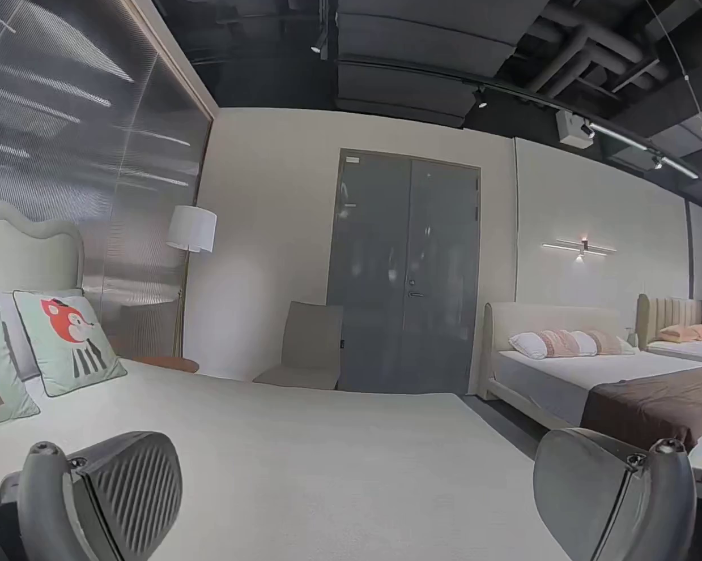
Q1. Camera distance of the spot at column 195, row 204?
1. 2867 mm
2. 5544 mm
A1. 1. 2867 mm

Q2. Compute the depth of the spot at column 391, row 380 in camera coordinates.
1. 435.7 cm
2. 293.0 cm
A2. 2. 293.0 cm

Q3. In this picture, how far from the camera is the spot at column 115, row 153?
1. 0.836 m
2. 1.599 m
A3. 2. 1.599 m

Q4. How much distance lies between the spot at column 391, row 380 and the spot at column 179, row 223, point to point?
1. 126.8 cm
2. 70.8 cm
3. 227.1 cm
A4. 3. 227.1 cm

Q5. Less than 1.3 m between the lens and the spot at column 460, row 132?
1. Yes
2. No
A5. 2. No

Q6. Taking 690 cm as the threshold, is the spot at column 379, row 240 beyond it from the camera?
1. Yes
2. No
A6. 2. No

